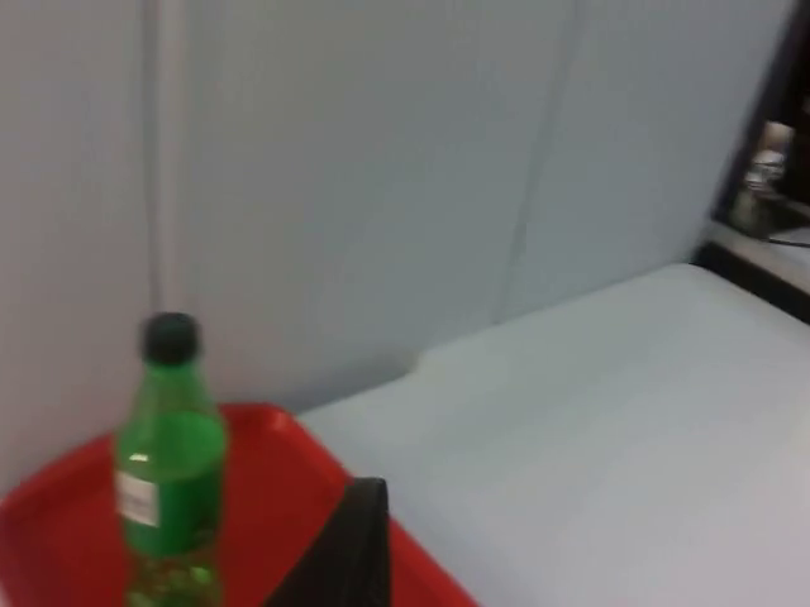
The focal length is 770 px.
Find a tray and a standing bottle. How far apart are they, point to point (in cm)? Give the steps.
Tray: pixel (291, 507), depth ≈ 61.9 cm
Standing bottle: pixel (168, 468), depth ≈ 42.4 cm
Gap across the image ≈ 7.9 cm
Depth gap = 61.9 − 42.4 = 19.5 cm
Distance = √(gap across the image² + depth gap²) = √(7.9² + 19.5²) = 21.0 cm
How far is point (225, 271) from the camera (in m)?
0.597
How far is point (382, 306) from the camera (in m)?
0.745
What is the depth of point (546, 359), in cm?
85.6
